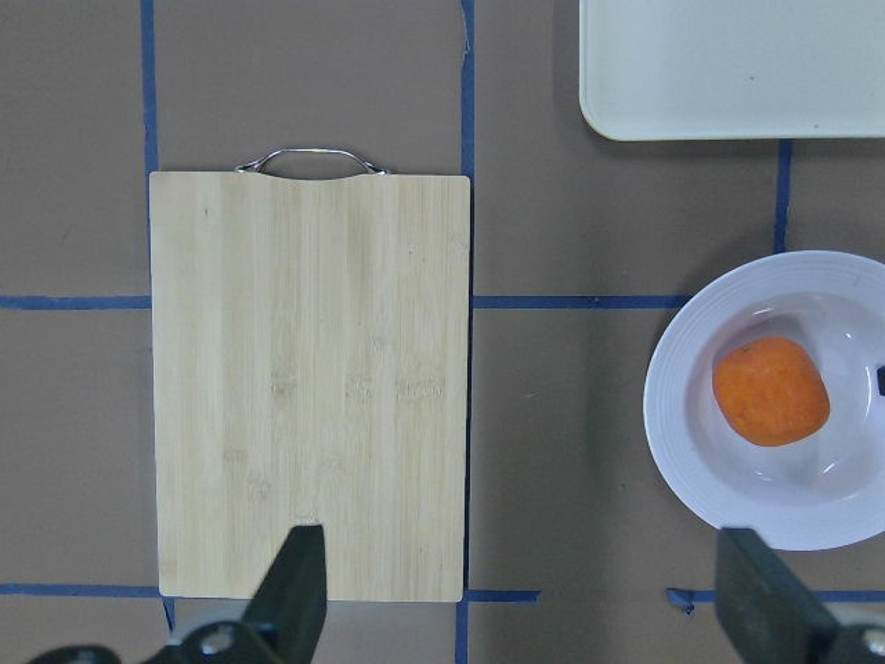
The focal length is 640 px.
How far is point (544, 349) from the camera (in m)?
0.504
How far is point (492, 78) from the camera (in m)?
0.483
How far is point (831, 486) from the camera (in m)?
0.502
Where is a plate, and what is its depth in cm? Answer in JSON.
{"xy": [809, 494], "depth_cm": 50.4}
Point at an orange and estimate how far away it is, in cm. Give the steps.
Pixel: (769, 390)
Endpoints: (747, 345), (794, 440)
Size in the image = sqrt((794 - 747)**2 + (440 - 345)**2) = 106 px
Real size ~ 7.5 cm
Depth = focal length * real size / size in the image = 640 * 7.5 / 106 = 45.3 cm
